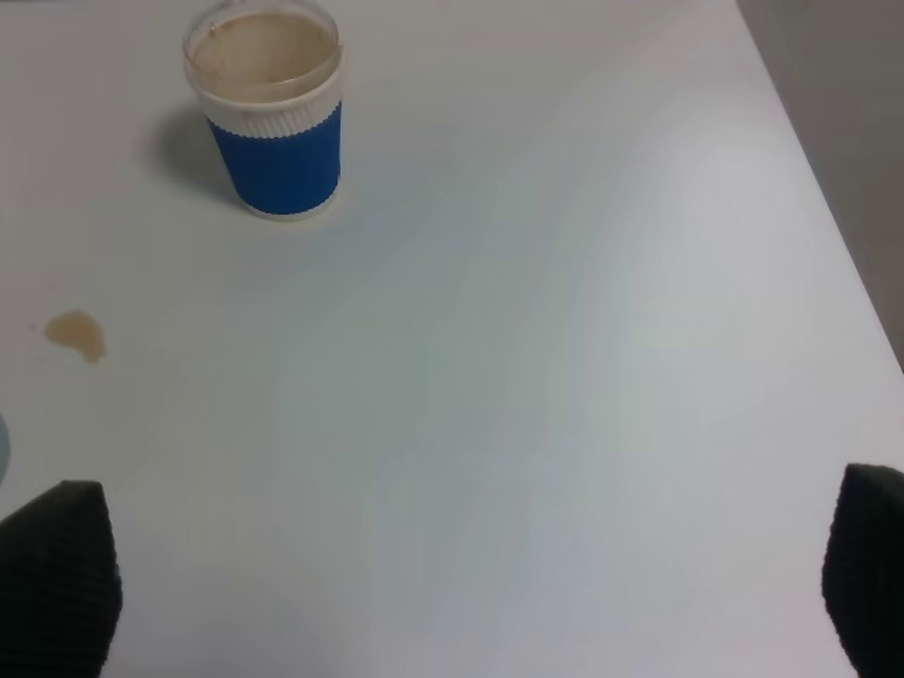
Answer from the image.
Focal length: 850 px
Operator: Quick check: width of the small brown spill at (75, 335), in m? Reply in plain English.
Robot: Somewhere near 0.018 meters.
